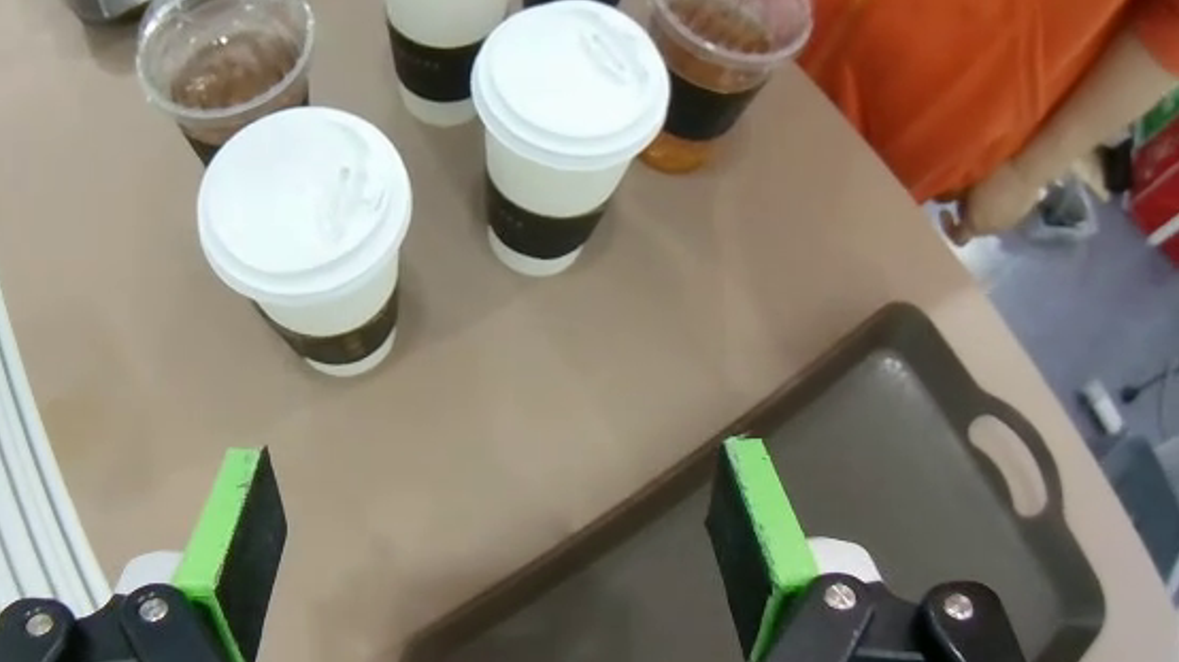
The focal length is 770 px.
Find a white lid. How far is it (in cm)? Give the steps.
Position in the image: (571, 75)
Edges: (473, 84), (669, 84)
Size in pixels = 669 - 473 = 196 px
Real size: about 8.8 cm
Depth = focal length * real size / size in pixels = 770 * 8.8 / 196 = 34.6 cm
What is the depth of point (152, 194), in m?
0.482
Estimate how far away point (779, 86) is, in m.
0.560
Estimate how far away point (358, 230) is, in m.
0.294
